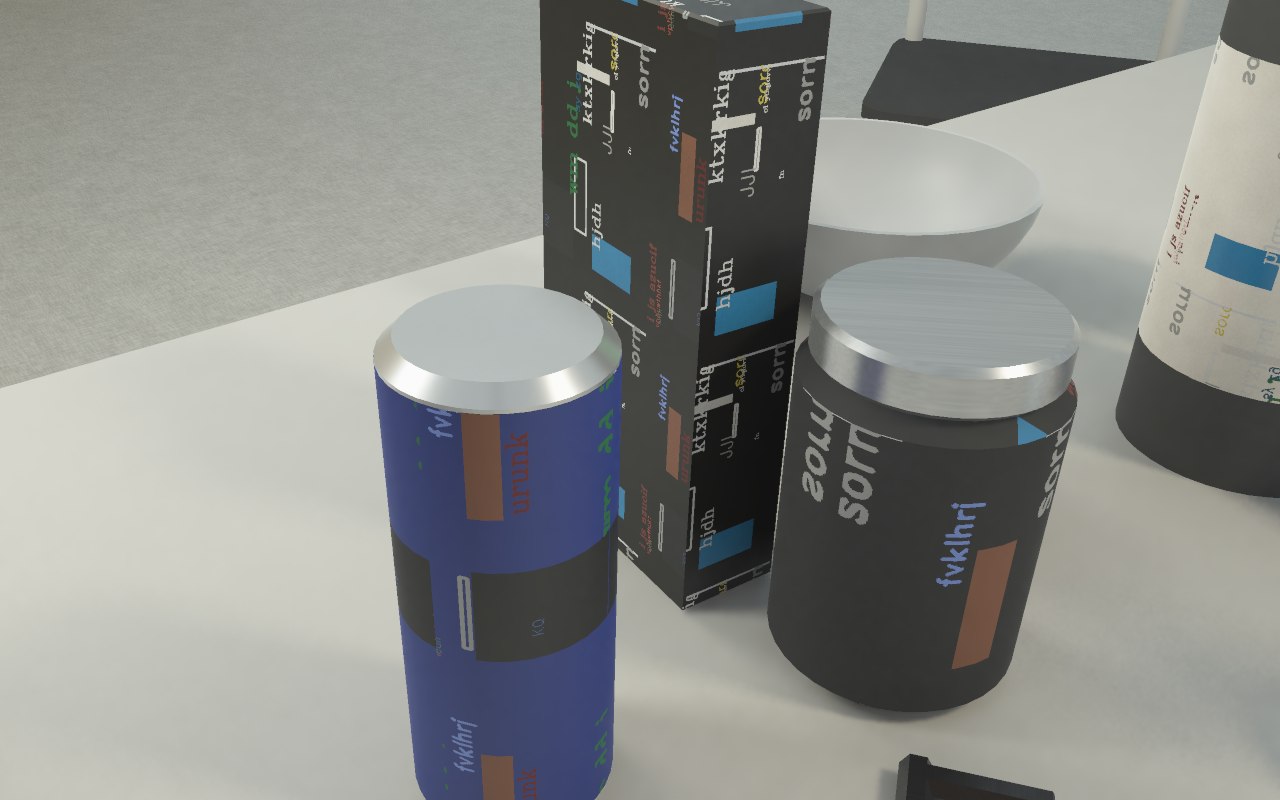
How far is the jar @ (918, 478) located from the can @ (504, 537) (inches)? About 4.3 inches, straight-line.
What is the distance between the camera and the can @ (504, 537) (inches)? I'd say 9.6 inches.
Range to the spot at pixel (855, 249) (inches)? Roughly 20.0 inches.
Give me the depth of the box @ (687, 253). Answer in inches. I'd estimate 12.4 inches.
